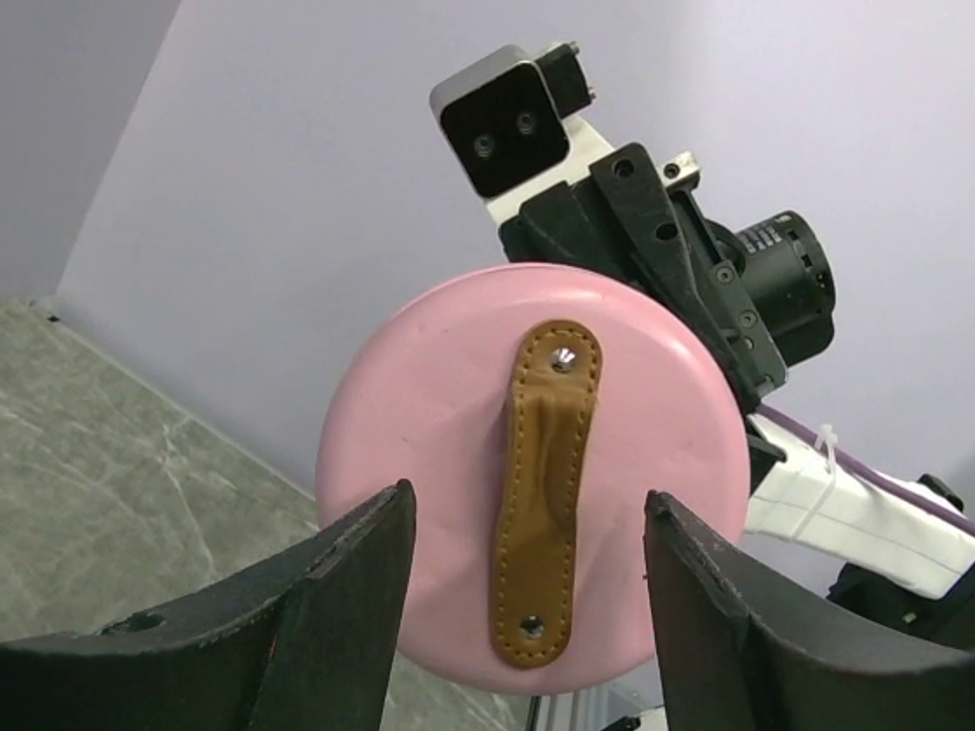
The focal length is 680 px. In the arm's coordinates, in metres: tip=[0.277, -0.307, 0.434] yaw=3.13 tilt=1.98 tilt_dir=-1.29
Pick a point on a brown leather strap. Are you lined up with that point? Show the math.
Brown leather strap: pixel (540, 575)
Going straight down, the gripper lands at: (503, 534)
Error right in the picture ≈ 0.013 m
Error up in the picture ≈ 0.001 m
Picture right, in the arm's axes = (cos(yaw), sin(yaw)) = (cos(3.13), sin(3.13)) = (-1.000, 0.012)
Picture up, in the arm's axes = (-sin(yaw), cos(yaw)) = (-0.012, -1.000)
Move = error right × picture right + error up × picture up = 0.013 × (-1.000, 0.012) + 0.001 × (-0.012, -1.000) = (-0.013, -0.001) m
Goal = tip + move = (0.277, -0.307) + (-0.013, -0.001) = (0.264, -0.308) m
Distance to move = √((-0.013)² + (-0.001)²) = 0.013 m
Lined up (within 0.02 m)? 0.013 < 0.02, so yes
